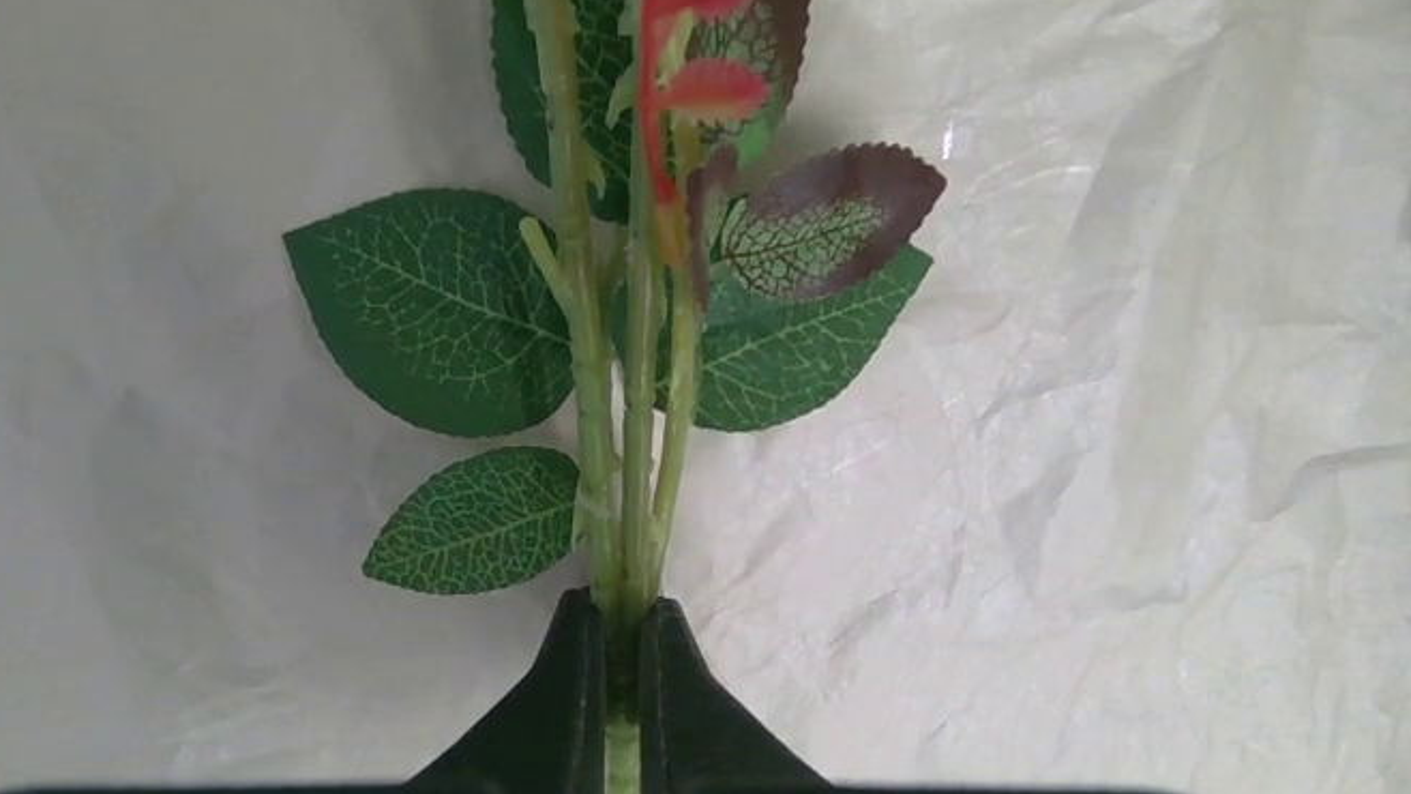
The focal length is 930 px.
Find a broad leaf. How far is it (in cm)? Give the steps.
Pixel: (429, 299)
Endpoints: (393, 196), (480, 436)
Apparent size = √((480 − 393)² + (436 − 196)²) = 255 px
Physical size ≈ 3.4 cm
Depth = focal length × physical size ÷ apparent size = 930 × 3.4 ÷ 255 = 12.4 cm
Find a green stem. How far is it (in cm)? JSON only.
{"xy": [586, 385], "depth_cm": 12.6}
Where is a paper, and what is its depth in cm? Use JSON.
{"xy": [1137, 552], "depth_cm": 15.5}
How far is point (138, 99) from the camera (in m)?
0.11
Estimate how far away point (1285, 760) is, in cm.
17.9
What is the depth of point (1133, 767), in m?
0.17
